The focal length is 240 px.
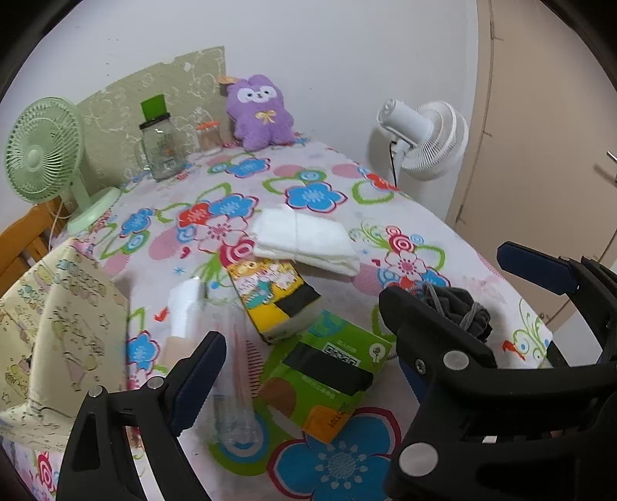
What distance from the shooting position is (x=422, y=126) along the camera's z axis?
0.541 metres

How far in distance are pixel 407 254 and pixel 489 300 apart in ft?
0.324

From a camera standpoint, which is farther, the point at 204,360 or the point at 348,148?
the point at 348,148

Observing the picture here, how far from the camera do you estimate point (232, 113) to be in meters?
0.433

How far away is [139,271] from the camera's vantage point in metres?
0.226

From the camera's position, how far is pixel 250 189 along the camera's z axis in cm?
32.9

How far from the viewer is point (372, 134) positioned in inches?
28.00

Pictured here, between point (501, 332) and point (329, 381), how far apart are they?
0.162 m

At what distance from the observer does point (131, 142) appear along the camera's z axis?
407 mm

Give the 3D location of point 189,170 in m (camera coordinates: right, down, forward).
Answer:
(-0.257, -0.211, 0.425)

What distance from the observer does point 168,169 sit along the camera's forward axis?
0.399 metres

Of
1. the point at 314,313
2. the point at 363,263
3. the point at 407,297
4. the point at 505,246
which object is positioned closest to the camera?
the point at 407,297

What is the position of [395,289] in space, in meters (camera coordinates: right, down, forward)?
(0.032, 0.008, 0.087)

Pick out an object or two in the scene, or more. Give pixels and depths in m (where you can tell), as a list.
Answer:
- white folded cloth [305,241]: 0.184 m
- cream patterned fabric box [58,328]
- green box [332,370]: 0.128 m
- yellow pack [270,297]: 0.166 m
- purple plush toy [258,112]: 0.420 m

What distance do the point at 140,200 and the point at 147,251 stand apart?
0.198 metres

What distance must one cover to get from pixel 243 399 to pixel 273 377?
0.026m

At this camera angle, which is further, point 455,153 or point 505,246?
point 455,153

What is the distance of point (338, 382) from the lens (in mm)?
123
